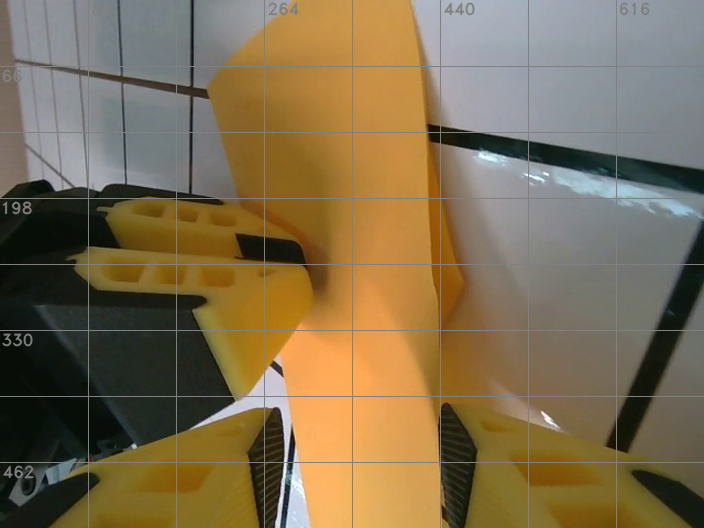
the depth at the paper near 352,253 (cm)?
roughly 13.2 centimeters
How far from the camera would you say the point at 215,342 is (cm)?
roughly 11.1 centimeters
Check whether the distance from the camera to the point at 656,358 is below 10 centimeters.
yes
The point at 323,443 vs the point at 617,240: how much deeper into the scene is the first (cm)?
roughly 7.9 centimeters
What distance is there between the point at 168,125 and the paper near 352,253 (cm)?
roughly 14.7 centimeters
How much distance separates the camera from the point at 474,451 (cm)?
roughly 6.9 centimeters
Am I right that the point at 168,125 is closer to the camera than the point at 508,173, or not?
no
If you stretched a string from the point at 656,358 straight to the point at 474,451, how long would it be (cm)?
roughly 4.0 centimeters
